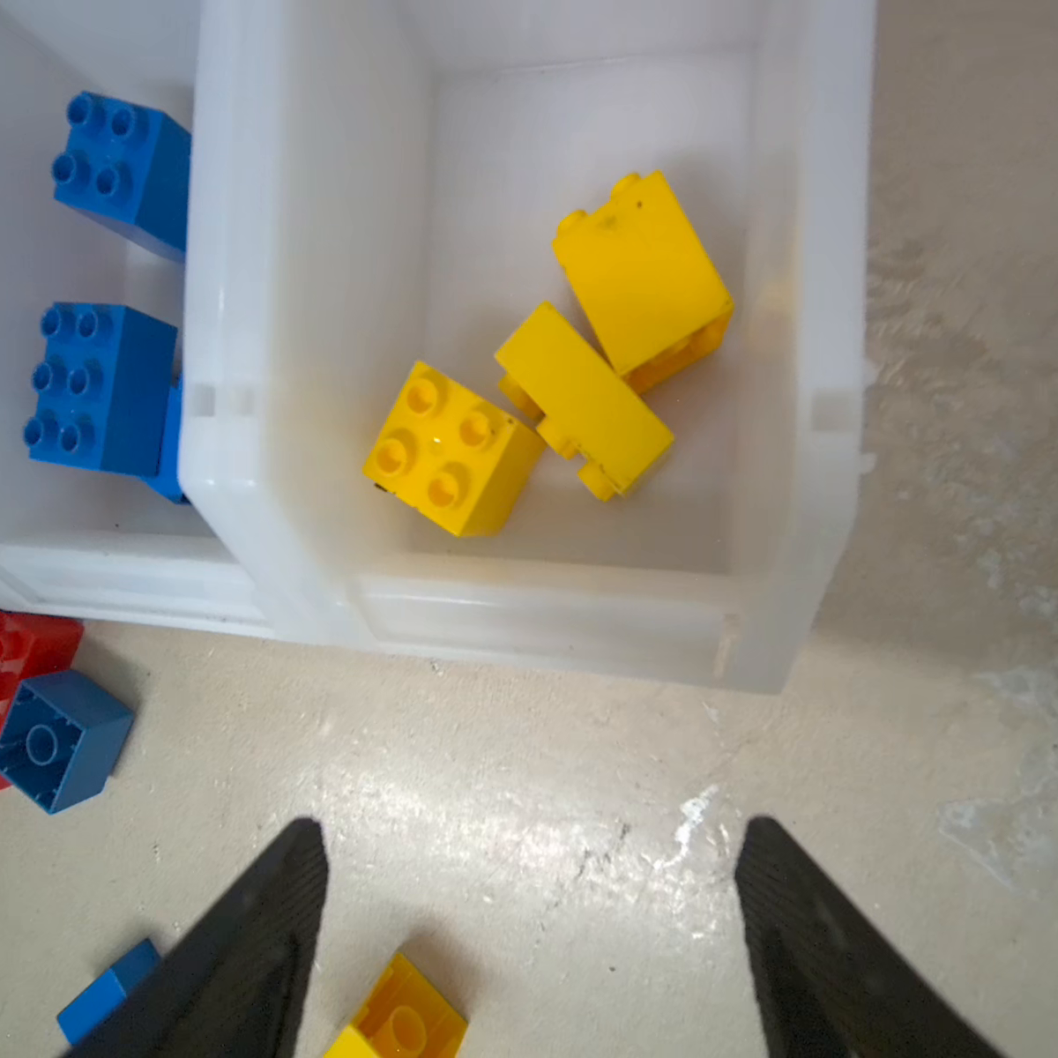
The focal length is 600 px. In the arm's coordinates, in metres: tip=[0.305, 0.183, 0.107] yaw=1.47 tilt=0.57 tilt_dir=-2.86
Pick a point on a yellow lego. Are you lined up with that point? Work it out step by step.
Yellow lego: at (457, 453)
Where the gripper would land: (597, 713)
Error right in the picture ≈ -0.029 m
Error up in the picture ≈ 0.069 m
Picture right, in the arm's axes = (cos(yaw), sin(yaw)) = (cos(1.47), sin(1.47)) = (0.101, 0.995)
Picture up, in the arm's axes = (-sin(yaw), cos(yaw)) = (-0.995, 0.101)
Move = error right * picture right + error up * picture up = -0.029 * (0.101, 0.995) + 0.069 * (-0.995, 0.101) = (-0.072, -0.022) m
Target = tip + move = (0.305, 0.183) + (-0.072, -0.022) = (0.233, 0.161) m
Length of the move = sqrt((-0.072)^2 + (-0.022)^2) = 0.075 m
Lined up (within 0.02 m)? 0.075 >= 0.02, so no
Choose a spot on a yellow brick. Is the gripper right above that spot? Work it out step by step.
Yellow brick: at (644, 280)
Where the gripper would land: (597, 713)
Error right in the picture ≈ 0.018 m
Error up in the picture ≈ 0.109 m
Picture right, in the arm's axes = (cos(yaw), sin(yaw)) = (cos(1.47), sin(1.47)) = (0.101, 0.995)
Picture up, in the arm's axes = (-sin(yaw), cos(yaw)) = (-0.995, 0.101)
Move = error right * picture right + error up * picture up = 0.018 * (0.101, 0.995) + 0.109 * (-0.995, 0.101) = (-0.107, 0.029) m
Target = tip + move = (0.305, 0.183) + (-0.107, 0.029) = (0.198, 0.212) m
Length of the move = sqrt((-0.107)^2 + 0.029^2) = 0.111 m
Lined up (within 0.02 m)? 0.111 >= 0.02, so no
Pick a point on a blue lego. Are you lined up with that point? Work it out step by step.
Blue lego: at (122, 167)
Where the gripper would land: (597, 713)
Error right in the picture ≈ -0.130 m
Error up in the picture ≈ 0.152 m
Picture right, in the arm's axes = (cos(yaw), sin(yaw)) = (cos(1.47), sin(1.47)) = (0.101, 0.995)
Picture up, in the arm's axes = (-sin(yaw), cos(yaw)) = (-0.995, 0.101)
Move = error right * picture right + error up * picture up = -0.130 * (0.101, 0.995) + 0.152 * (-0.995, 0.101) = (-0.164, -0.114) m
Target = tip + move = (0.305, 0.183) + (-0.164, -0.114) = (0.141, 0.069) m
Length of the move = sqrt((-0.164)^2 + (-0.114)^2) = 0.200 m
Lined up (within 0.02 m)? 0.200 >= 0.02, so no
